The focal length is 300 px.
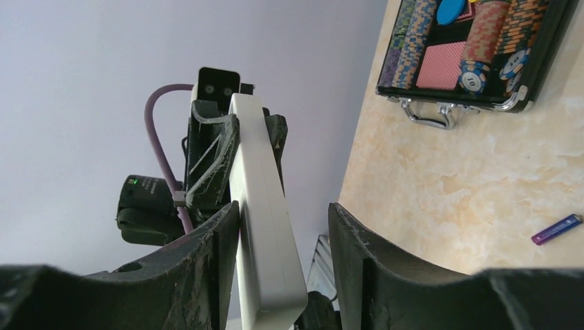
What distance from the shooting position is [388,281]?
60mm

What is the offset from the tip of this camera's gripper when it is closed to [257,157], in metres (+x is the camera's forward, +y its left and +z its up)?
(0.012, 0.015, 0.026)

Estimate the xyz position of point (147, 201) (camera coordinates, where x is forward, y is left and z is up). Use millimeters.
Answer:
(284, 139, -33)

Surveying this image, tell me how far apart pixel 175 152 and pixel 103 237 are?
257 millimetres

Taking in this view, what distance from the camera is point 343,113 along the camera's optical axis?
0.76 metres

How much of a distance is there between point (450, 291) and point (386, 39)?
0.70 meters

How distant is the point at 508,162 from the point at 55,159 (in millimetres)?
803

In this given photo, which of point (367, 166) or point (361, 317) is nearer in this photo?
point (361, 317)

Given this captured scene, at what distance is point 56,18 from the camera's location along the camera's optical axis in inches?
22.57

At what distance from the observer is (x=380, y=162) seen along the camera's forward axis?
23.36 inches

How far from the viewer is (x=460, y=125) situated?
16.37 inches

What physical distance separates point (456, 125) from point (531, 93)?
115 millimetres

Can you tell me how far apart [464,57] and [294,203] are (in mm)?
515

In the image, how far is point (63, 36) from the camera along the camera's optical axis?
1.910 feet

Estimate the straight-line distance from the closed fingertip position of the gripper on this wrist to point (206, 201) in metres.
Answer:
0.08

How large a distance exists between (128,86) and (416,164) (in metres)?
0.59

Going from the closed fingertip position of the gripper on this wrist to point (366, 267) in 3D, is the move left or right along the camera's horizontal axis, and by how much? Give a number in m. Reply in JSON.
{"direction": "right", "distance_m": 0.023}

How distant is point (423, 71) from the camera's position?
477 millimetres

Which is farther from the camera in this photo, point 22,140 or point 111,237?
point 111,237

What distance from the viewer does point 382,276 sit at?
65 mm

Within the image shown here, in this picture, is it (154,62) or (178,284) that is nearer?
(178,284)

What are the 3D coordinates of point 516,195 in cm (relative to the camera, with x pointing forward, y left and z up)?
(32.5, -24.7, -3.2)

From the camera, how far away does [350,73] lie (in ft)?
2.42

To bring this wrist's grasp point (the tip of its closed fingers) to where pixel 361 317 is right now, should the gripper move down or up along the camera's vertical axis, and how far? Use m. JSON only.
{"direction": "down", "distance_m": 0.021}

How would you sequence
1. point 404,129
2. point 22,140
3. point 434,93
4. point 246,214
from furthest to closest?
point 22,140, point 404,129, point 434,93, point 246,214

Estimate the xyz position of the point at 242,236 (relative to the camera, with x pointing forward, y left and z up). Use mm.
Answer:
(140, 24, -32)

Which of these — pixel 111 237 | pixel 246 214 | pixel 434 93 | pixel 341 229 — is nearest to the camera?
pixel 341 229
